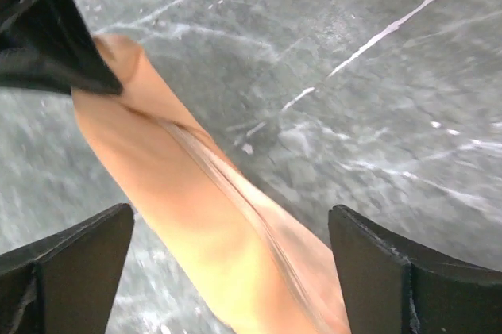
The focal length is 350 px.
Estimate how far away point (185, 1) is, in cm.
28.9
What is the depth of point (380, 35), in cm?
23.3
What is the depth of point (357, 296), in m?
0.116
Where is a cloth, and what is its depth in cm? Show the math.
Location: (257, 264)
Edges: (170, 250), (246, 179)
Apparent size = √((246 − 170)² + (250 − 179)²) = 104 px
Actual size ≈ 7.1 cm
Depth = focal length × actual size ÷ apparent size = 350 × 7.1 ÷ 104 = 23.9 cm
